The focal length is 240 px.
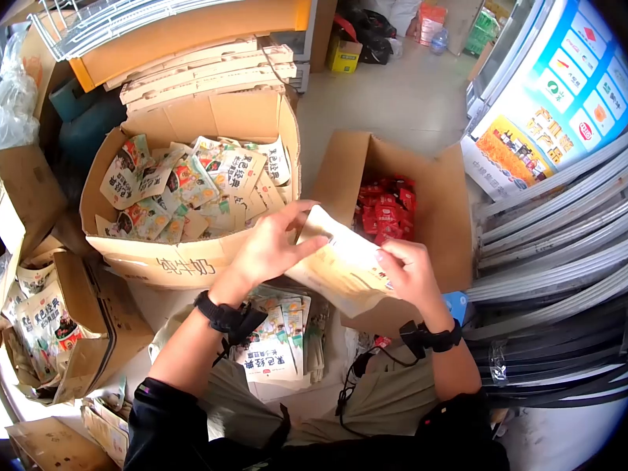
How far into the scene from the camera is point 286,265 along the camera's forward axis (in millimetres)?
299

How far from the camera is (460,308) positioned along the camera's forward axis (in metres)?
0.78

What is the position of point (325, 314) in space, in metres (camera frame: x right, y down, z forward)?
(0.044, 0.280, 0.830)

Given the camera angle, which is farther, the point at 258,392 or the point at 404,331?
the point at 258,392

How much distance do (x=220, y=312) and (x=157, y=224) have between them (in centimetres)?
49.7

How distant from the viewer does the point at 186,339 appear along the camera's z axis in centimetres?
24.7

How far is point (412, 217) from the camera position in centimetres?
90.6

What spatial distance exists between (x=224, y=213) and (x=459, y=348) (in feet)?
2.26

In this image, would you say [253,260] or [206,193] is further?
[206,193]

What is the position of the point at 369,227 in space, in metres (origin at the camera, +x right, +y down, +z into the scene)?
(0.189, -0.027, 0.811)

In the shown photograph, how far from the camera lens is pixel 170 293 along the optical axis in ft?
2.62

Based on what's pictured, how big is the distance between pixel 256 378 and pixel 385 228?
0.68 meters

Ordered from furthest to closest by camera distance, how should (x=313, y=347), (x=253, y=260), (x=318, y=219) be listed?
(x=313, y=347), (x=318, y=219), (x=253, y=260)

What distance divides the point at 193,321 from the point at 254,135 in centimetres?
74.3

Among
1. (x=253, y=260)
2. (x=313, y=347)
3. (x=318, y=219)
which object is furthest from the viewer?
(x=313, y=347)

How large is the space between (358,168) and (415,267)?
1.716 ft

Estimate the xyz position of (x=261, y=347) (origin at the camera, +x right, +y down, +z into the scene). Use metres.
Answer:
(-0.168, 0.372, 0.724)

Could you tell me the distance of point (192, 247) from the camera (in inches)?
17.40

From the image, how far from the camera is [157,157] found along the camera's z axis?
765 mm

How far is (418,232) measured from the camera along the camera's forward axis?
0.82 m

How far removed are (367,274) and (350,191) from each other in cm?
41.2

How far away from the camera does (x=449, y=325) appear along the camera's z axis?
12.06 inches

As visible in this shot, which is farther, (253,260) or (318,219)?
(318,219)
